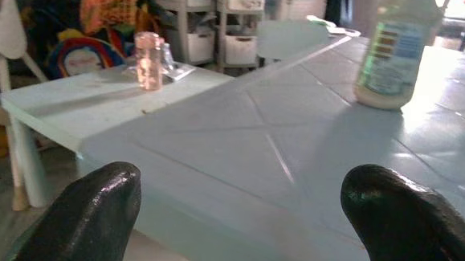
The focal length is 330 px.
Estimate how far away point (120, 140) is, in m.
0.239
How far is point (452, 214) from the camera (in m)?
0.069
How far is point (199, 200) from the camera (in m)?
0.187
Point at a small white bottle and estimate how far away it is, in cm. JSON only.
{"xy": [409, 15], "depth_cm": 29.6}
